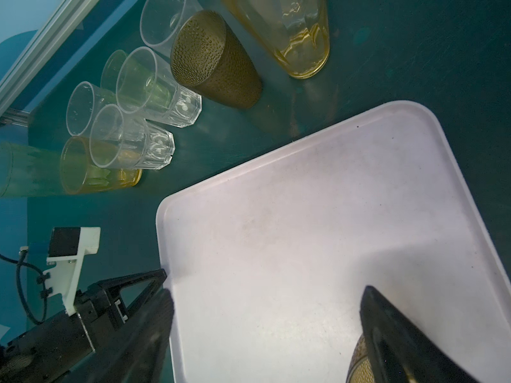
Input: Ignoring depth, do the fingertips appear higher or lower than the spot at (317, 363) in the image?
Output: Higher.
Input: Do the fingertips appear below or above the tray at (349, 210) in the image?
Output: Below.
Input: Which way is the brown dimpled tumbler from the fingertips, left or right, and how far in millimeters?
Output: Left: 49 mm.
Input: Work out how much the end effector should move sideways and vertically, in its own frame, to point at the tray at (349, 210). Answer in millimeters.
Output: Right: 94 mm / down: 41 mm.
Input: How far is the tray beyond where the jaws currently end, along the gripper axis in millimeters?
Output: 132 mm.
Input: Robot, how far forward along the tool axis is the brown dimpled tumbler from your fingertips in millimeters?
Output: 175 mm.
